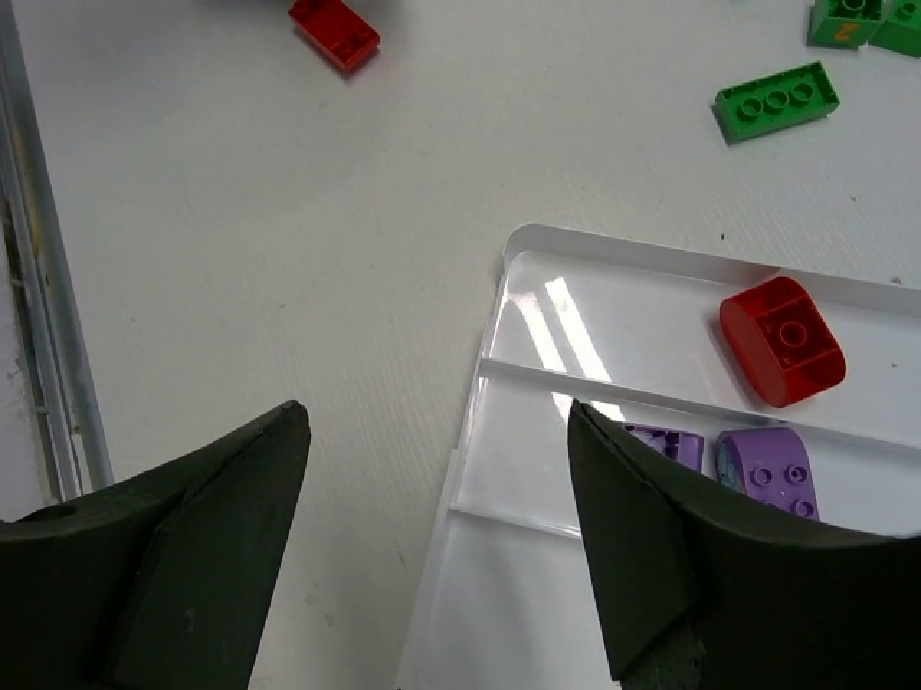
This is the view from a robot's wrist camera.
**In a Cartesian frame with y pointing up over the image, would subtracting the y of the purple brick at <763, 463> from the y of the green lego at <795, 97> give a positive or negative number?**
positive

**Sweeping sideways from the photo's centre, which direction gets you to the edge without ever passing the white tray at <606, 319>, right or left?**
left

**Left or right: which direction should I push the green lego at <795, 97> to widen its gap from the photo's centre line?**
right

